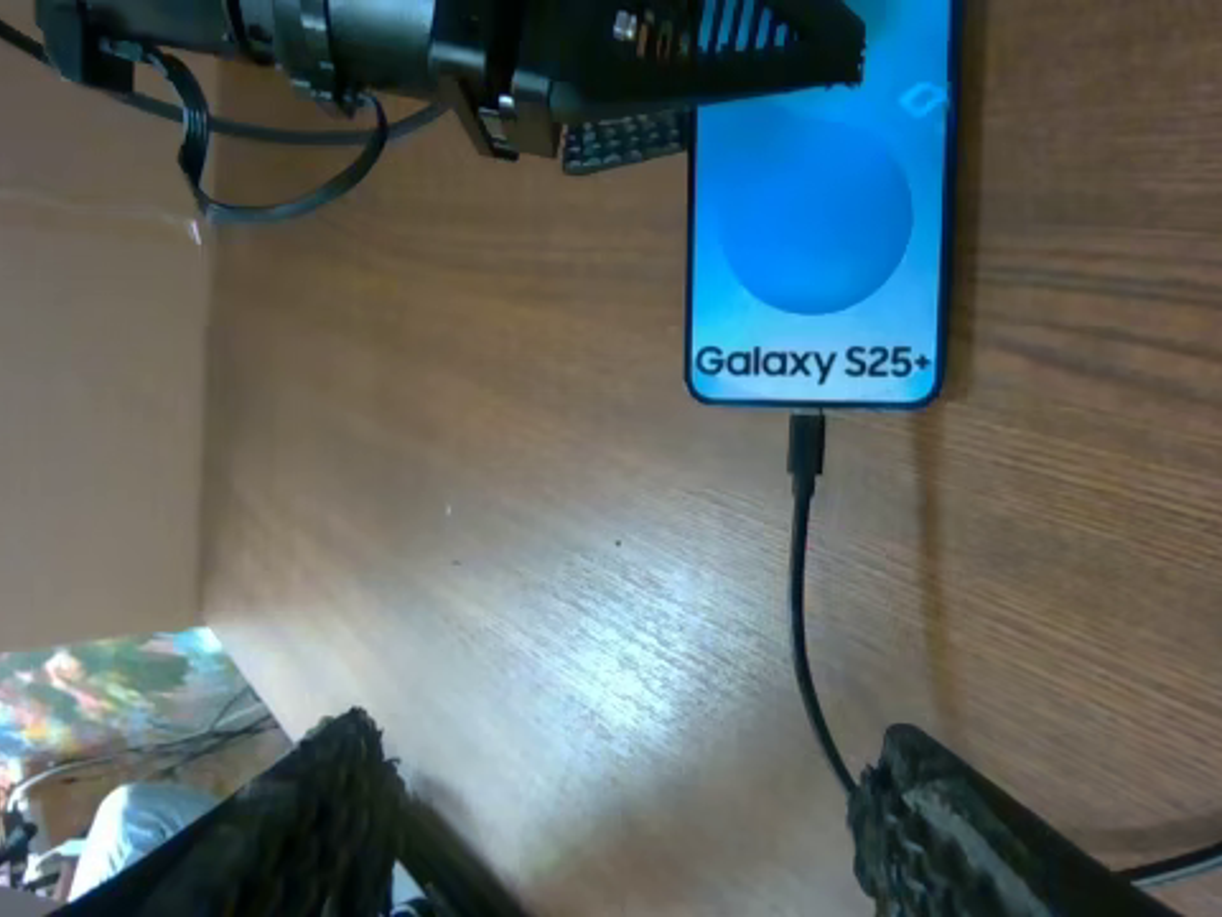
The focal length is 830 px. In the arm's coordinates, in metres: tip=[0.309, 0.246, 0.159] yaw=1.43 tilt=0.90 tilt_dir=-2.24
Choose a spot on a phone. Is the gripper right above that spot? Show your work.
Phone: at (821, 243)
Where the gripper would land: (1125, 583)
Offset right in the image ≈ -0.079 m
Offset up in the image ≈ 0.096 m
Image right, in the arm's axes = (cos(yaw), sin(yaw)) = (cos(1.43), sin(1.43)) = (0.140, 0.990)
Image up, in the arm's axes = (-sin(yaw), cos(yaw)) = (-0.990, 0.140)
Move = offset right · image right + offset up · image up = -0.079 · (0.140, 0.990) + 0.096 · (-0.990, 0.140) = (-0.106, -0.065) m
Goal = tip + move = (0.309, 0.246) + (-0.106, -0.065) = (0.203, 0.181) m
Length of the move = √((-0.106)² + (-0.065)²) = 0.124 m
Lined up (within 0.02 m)? 0.124 ≥ 0.02, so no
